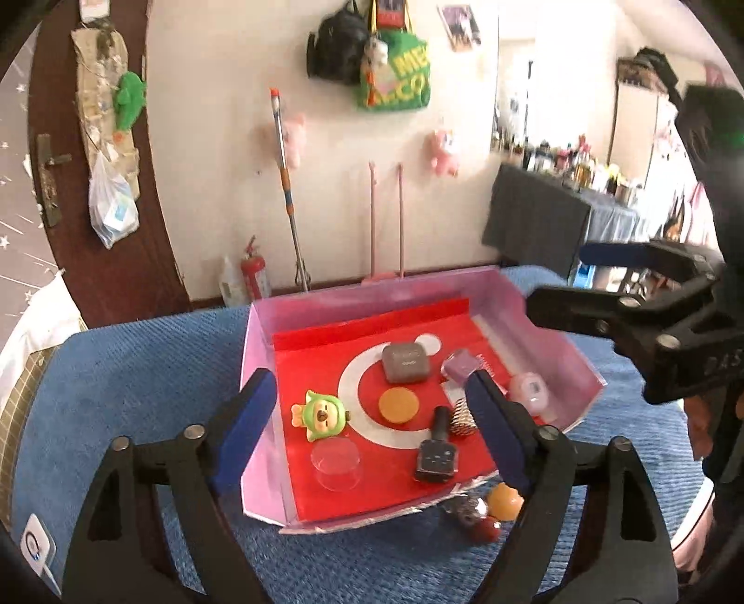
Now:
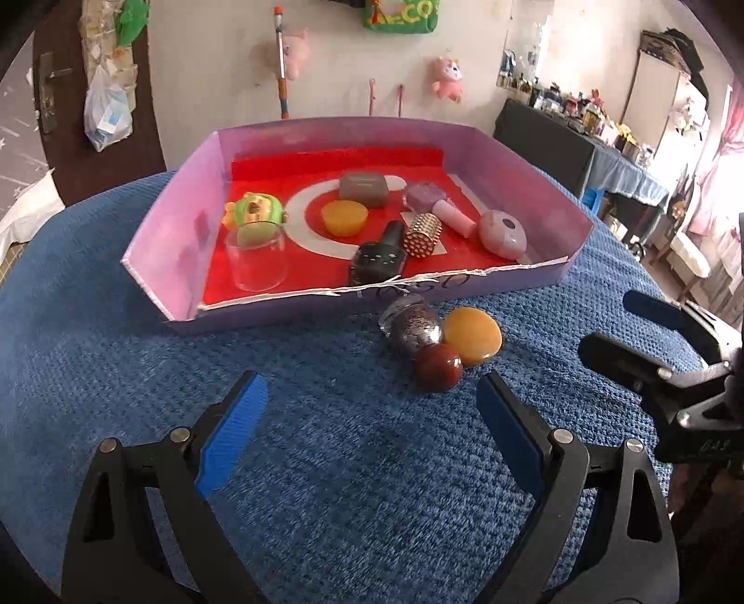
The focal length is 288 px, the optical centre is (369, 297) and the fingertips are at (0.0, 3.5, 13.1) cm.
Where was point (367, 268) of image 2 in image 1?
[431, 472]
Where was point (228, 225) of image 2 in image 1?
[298, 427]
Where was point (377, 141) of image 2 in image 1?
[407, 300]
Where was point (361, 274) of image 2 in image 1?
[426, 477]
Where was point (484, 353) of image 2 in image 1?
[515, 513]
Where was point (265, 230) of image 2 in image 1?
[335, 435]
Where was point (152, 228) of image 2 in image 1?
[251, 460]
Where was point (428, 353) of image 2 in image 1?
[479, 527]
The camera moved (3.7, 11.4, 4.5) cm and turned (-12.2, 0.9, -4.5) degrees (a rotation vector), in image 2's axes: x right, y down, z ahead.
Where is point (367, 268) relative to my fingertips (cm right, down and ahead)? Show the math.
In image 1: (431, 472)
Lens distortion: too large to triangulate
Depth ~ 17.5 cm
Right of the camera = (x - centre x) * depth / focal length = (367 - 369) * 17.5 / 288 = -0.1 cm
Down from the camera = (y - centre y) * depth / focal length = (268 - 297) * 17.5 / 288 = -1.8 cm
From the fingertips = (right, down, depth) - fingertips = (-0.1, -1.8, 17.5) - (0.0, 3.5, 13.1) = (-0.1, -5.3, 4.4) cm
Between the fingers? no
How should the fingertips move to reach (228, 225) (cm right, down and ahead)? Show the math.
In image 1: (298, 427)
Lens distortion: too large to triangulate
Depth ~ 19.9 cm
Right of the camera ~ -10.9 cm
Down from the camera ~ -5.6 cm
From the fingertips = (right, down, depth) - fingertips = (-10.9, -5.6, 19.9) - (0.0, 3.5, 13.1) = (-10.9, -9.1, 6.8) cm
Between the fingers? no
